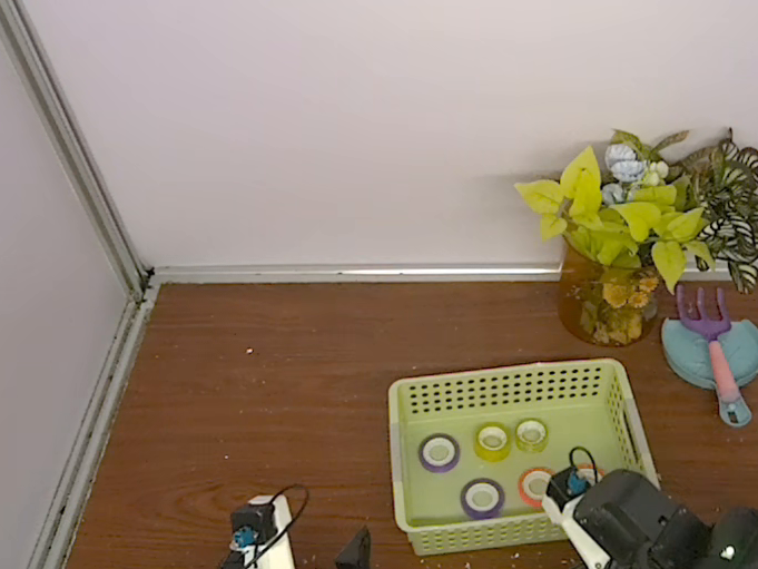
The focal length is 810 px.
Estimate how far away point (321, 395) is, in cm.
111.3
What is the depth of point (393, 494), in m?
0.905
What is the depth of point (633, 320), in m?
1.127
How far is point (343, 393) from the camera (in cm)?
110.6
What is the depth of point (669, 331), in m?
1.155
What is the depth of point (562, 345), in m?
1.155
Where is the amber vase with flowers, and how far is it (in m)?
(627, 217), 0.931 m
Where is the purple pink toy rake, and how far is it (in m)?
(715, 323), 1.166 m
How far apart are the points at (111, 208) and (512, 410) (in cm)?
64.9
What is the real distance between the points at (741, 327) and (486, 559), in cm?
51.3
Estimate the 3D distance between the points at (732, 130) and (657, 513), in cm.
63.1
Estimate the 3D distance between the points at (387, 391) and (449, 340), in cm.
19.9
